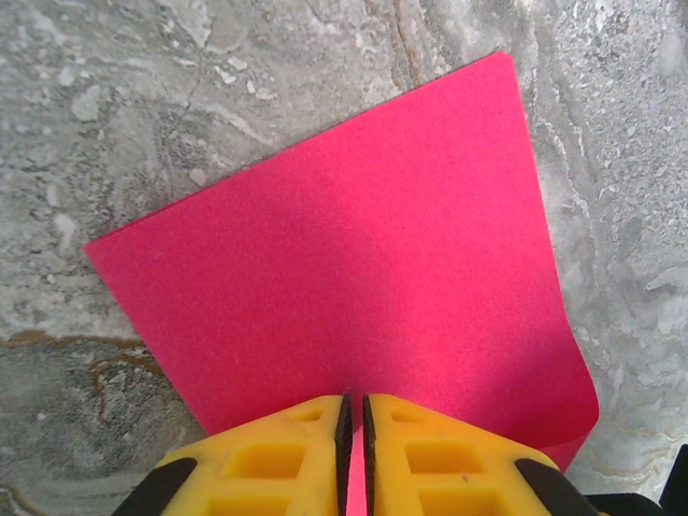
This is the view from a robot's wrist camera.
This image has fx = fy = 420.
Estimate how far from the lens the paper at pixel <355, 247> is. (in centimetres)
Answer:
around 8.4 cm
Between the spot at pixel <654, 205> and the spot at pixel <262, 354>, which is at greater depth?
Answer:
the spot at pixel <654, 205>
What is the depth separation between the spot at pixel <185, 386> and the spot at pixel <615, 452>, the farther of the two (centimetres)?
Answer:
around 8.2 cm
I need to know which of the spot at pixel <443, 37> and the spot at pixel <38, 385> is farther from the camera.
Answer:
the spot at pixel <443, 37>
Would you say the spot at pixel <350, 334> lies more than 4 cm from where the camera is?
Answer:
yes
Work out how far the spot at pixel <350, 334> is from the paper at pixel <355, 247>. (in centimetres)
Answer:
around 1.9 cm
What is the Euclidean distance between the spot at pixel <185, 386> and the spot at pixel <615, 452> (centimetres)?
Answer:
around 16.1 cm
